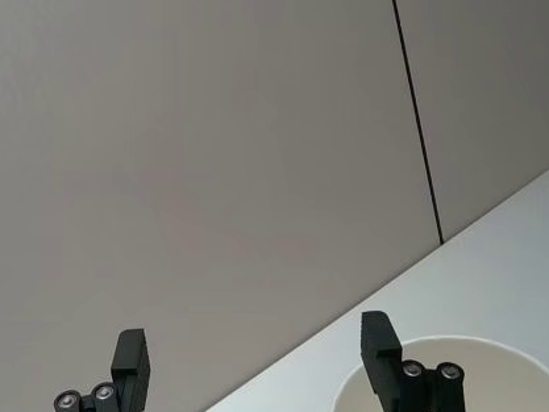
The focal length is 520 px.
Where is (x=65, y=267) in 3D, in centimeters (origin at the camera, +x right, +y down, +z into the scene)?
(-13.4, 3.9, 32.5)

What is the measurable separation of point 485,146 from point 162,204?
13.93 inches

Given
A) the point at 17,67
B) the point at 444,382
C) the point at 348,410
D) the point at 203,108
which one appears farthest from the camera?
the point at 203,108

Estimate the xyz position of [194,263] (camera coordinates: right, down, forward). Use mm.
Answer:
(-59, 42, 378)

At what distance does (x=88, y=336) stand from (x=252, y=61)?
0.22 meters

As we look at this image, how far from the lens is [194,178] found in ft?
1.20

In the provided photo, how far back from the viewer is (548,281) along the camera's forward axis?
1.486 ft

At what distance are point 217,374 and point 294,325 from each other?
0.08m

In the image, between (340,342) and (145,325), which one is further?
(340,342)

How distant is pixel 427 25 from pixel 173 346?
349mm

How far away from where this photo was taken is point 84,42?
304 millimetres

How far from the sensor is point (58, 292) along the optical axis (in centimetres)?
32.5

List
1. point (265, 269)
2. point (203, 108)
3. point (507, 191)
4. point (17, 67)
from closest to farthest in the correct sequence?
point (17, 67)
point (203, 108)
point (265, 269)
point (507, 191)

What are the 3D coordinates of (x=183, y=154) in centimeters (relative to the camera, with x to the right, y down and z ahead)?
(-6.3, -3.6, 35.6)

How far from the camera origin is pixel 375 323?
0.565 ft

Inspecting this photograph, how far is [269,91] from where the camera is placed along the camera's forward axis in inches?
15.18

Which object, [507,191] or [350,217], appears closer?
[350,217]

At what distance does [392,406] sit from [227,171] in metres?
0.25

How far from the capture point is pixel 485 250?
19.81 inches

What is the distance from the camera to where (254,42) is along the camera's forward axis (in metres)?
0.37

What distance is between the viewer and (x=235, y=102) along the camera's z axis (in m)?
0.37

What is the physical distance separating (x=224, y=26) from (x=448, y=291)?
29.1 cm

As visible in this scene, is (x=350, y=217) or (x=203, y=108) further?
(x=350, y=217)
